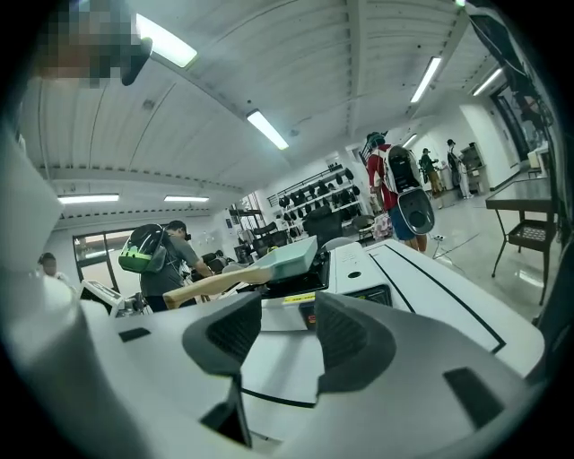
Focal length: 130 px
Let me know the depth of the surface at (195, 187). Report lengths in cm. Estimated at 286.5 cm.
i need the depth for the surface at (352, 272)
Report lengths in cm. Roughly 22.2 cm.
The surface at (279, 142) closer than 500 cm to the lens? Yes.
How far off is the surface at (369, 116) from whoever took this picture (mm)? It's roughly 2463 mm from the lens.
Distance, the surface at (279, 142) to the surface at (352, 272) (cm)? Roughly 260.6 cm in a straight line.
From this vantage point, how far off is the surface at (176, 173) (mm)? It's 2256 mm away.
